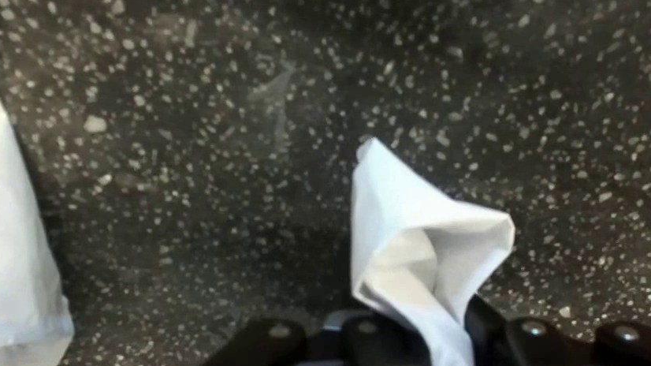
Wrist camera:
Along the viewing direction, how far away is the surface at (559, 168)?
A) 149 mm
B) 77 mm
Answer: A
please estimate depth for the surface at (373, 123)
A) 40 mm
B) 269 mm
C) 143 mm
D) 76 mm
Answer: C
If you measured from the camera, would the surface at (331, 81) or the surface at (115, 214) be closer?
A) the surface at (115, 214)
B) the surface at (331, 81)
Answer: B
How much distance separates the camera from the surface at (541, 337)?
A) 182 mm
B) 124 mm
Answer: B
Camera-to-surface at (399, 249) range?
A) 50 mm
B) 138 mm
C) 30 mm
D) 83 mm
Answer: B
